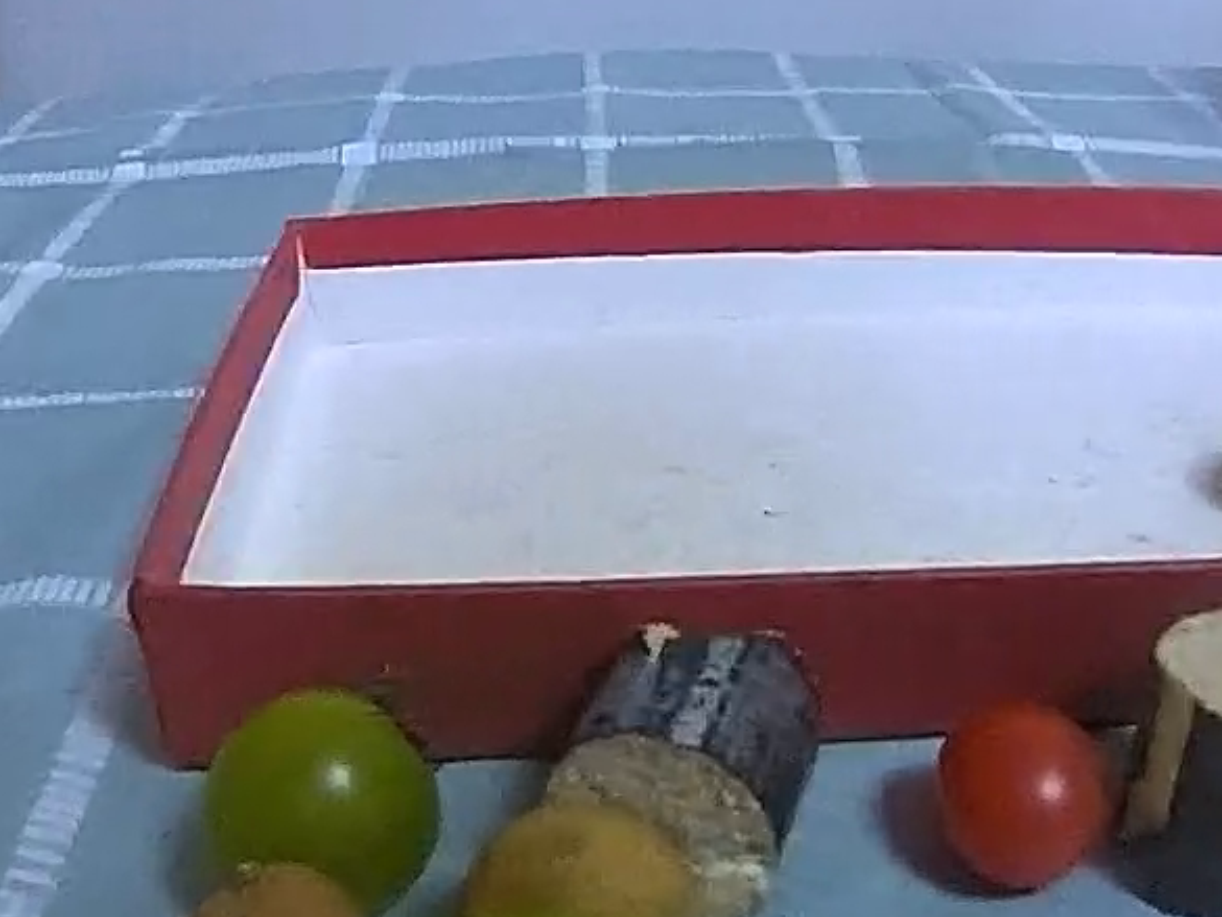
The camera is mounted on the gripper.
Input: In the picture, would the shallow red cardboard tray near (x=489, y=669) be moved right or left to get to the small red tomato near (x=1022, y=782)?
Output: right
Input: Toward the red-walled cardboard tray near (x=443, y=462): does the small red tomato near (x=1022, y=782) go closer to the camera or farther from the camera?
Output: farther
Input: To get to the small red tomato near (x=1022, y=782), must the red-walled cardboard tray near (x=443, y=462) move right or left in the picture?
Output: right
